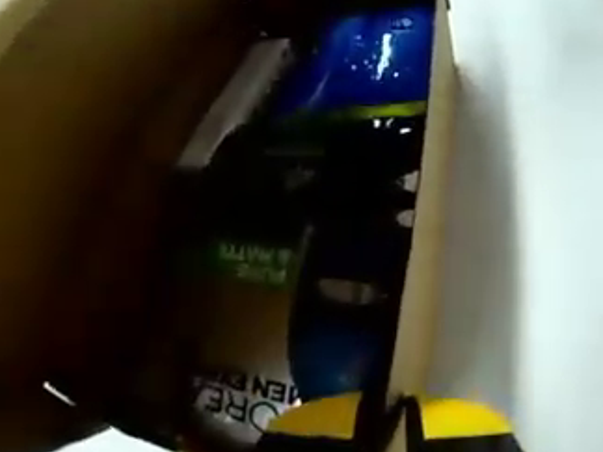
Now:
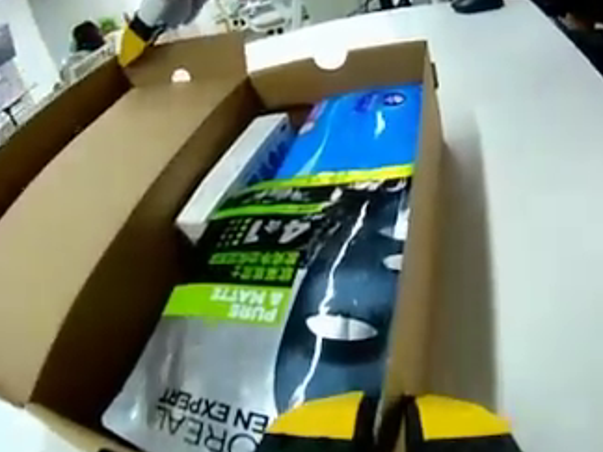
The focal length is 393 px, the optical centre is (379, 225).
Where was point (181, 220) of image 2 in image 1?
[183, 163]
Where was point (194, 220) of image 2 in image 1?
[197, 163]
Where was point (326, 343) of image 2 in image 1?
[338, 307]
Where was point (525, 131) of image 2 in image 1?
[546, 58]
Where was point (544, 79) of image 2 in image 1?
[567, 1]
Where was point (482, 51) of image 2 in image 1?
out of view
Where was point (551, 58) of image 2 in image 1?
out of view
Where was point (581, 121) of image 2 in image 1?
out of view
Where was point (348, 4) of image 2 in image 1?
out of view
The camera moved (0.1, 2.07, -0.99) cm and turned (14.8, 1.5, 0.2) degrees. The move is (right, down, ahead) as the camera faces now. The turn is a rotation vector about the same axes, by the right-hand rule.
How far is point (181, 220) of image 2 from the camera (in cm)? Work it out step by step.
Same point in image 1: (183, 163)
Lens distortion: too large to triangulate
Depth by eye ~ 20.4 cm
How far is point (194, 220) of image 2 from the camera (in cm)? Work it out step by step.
Same point in image 1: (197, 163)
Lens distortion: too large to triangulate
Depth by eye ~ 20.1 cm
